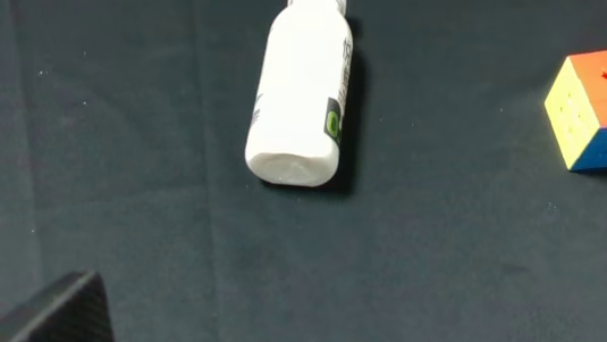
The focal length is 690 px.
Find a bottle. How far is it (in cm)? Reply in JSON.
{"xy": [293, 138], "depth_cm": 40.5}
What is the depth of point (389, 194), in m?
0.439
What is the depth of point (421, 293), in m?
0.406
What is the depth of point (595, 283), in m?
0.417
